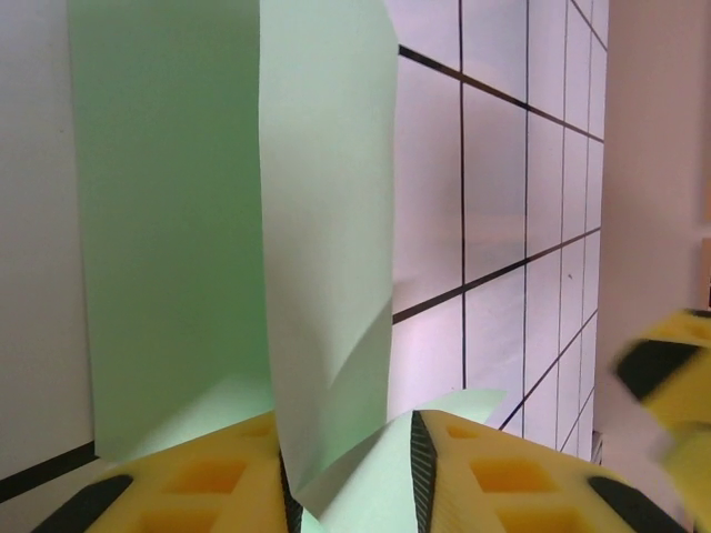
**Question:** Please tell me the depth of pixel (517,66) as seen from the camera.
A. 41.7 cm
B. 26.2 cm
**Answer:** B

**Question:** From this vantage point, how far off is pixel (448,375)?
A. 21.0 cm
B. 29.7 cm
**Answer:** A

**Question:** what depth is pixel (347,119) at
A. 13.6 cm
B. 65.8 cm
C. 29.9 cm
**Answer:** A

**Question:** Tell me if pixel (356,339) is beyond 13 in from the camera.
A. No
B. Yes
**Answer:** A

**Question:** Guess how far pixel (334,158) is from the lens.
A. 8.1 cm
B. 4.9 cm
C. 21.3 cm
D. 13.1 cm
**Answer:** D

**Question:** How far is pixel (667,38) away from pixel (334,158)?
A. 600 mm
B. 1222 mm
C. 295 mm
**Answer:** A

